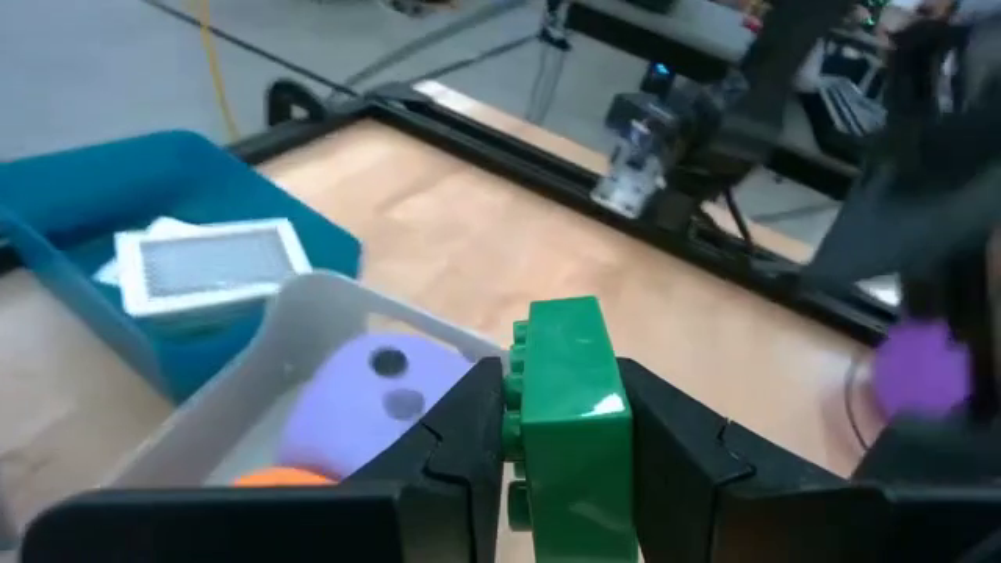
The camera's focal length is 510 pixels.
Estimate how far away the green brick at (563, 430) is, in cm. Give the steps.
Actual size: about 2.1 cm
Edges: (504, 433), (632, 428)
Size in the image = sqrt((632 - 504)^2 + (433 - 428)^2) = 128 px
Distance = focal length * actual size / size in the image = 510 * 2.1 / 128 = 8.4 cm
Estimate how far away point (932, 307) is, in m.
0.182
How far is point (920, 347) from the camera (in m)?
0.395
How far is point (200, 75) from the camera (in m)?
2.441
